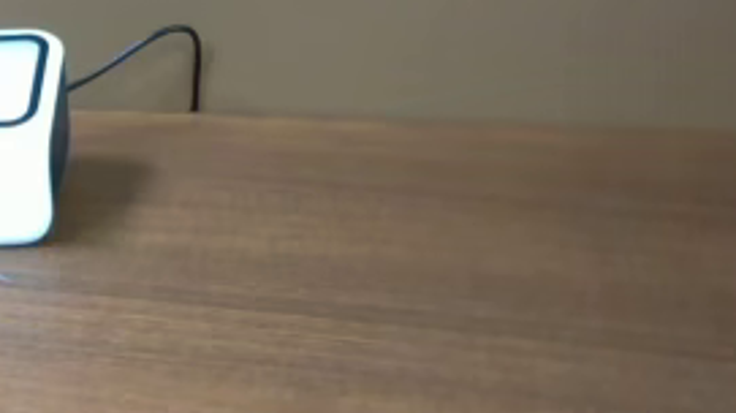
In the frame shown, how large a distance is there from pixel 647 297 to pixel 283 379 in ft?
0.616

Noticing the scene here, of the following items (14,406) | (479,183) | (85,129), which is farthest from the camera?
(85,129)

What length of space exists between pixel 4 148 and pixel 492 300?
0.864ft

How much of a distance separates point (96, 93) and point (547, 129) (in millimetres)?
323

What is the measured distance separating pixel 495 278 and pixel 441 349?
0.067 meters

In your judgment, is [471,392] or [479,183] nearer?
[471,392]

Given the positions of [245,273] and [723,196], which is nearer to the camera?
[245,273]

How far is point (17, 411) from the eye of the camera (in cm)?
35.7

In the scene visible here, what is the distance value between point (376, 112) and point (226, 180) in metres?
0.142

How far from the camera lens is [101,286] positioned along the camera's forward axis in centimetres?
44.0

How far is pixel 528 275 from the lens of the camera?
472 millimetres

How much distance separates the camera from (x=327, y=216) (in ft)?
1.686

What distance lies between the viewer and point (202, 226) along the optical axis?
49.7 cm

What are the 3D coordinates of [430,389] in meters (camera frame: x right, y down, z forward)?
(0.024, 0.077, 0.390)

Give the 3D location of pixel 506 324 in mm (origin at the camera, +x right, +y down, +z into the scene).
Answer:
(62, 54, 433)

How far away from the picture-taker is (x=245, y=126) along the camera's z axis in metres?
0.615

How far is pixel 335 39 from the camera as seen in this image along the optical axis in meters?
0.612

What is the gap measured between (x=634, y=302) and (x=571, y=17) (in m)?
0.226

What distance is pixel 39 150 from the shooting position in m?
0.450

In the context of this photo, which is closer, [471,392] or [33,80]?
[471,392]

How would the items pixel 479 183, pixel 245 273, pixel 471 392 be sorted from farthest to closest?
pixel 479 183 → pixel 245 273 → pixel 471 392

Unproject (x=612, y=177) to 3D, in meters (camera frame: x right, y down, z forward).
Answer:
(0.145, -0.018, 0.572)

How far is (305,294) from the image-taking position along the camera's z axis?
0.445 metres
